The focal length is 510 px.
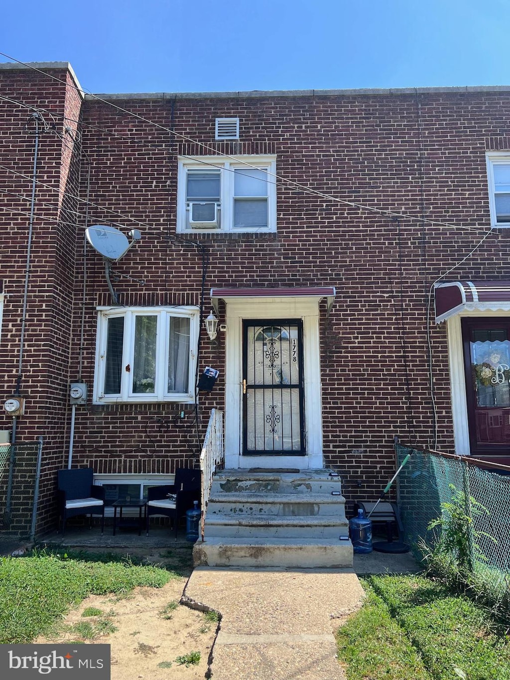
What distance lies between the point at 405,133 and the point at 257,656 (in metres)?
7.81

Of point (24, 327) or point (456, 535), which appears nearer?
point (456, 535)

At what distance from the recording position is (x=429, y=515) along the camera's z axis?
5.90m

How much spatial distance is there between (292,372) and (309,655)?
4643 millimetres

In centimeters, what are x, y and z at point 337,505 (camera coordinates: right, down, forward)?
(101, 202, 619)

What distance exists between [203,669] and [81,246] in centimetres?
642

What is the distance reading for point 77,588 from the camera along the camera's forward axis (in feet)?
15.4

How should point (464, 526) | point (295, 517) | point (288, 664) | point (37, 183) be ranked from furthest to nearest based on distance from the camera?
point (37, 183)
point (295, 517)
point (464, 526)
point (288, 664)

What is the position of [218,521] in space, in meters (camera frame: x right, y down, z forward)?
(-0.43, 2.12, 5.92)

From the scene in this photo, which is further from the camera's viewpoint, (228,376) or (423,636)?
(228,376)

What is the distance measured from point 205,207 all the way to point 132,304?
198 cm

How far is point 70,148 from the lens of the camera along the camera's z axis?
796 cm

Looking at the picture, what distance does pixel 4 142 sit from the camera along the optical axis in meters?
7.67

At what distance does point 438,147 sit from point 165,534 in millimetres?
7338

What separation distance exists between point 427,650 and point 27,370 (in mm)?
5878

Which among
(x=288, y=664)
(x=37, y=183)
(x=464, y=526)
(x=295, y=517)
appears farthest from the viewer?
(x=37, y=183)

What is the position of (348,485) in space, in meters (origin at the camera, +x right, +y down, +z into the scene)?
(1.37, 2.13, 7.39)

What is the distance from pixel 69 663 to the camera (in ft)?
11.3

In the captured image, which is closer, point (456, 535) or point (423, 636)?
point (423, 636)

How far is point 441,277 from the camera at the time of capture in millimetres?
7918

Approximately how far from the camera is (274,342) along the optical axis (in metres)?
8.00

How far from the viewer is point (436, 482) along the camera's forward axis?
5.76 m

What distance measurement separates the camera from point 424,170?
8.27 metres
